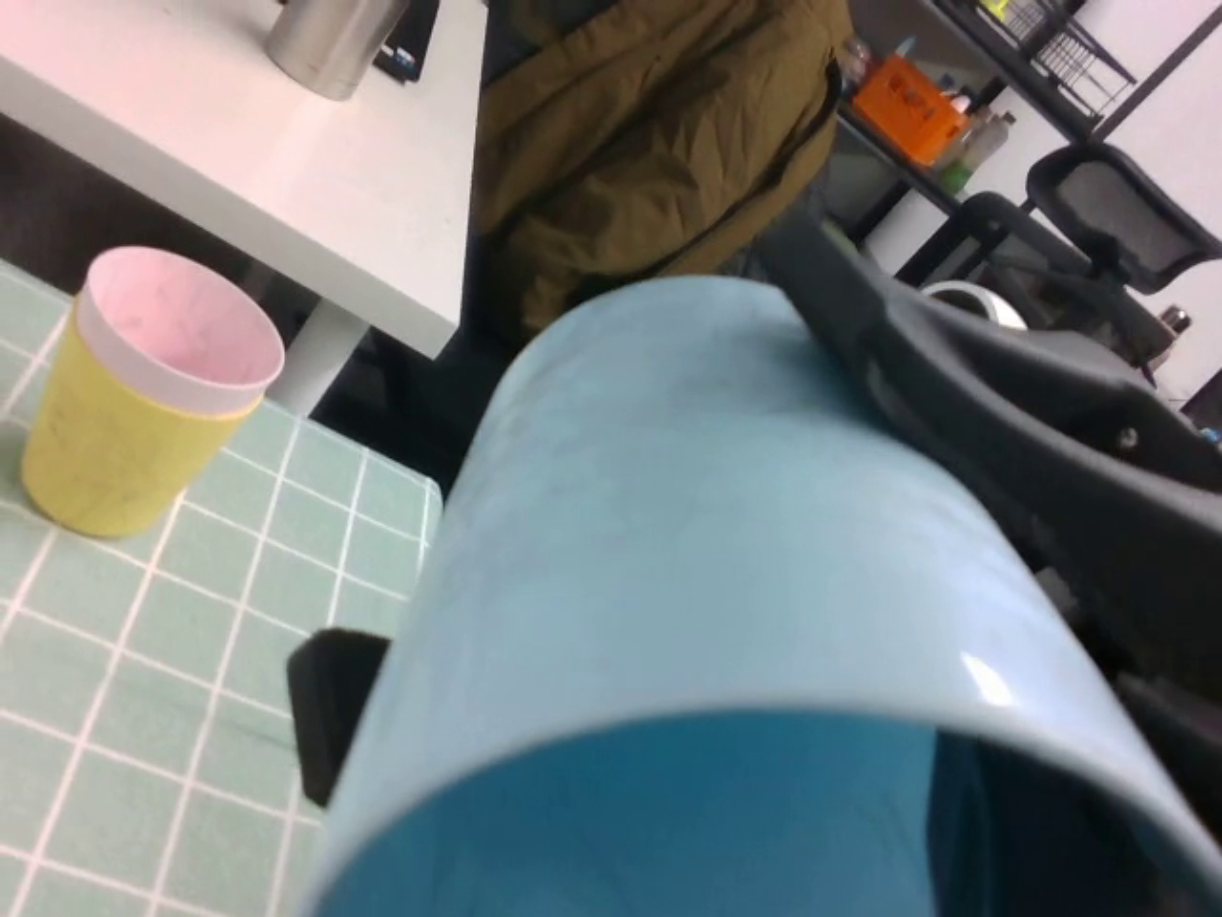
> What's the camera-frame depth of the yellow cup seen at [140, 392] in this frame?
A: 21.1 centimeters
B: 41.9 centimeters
B
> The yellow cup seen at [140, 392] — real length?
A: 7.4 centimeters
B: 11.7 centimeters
B
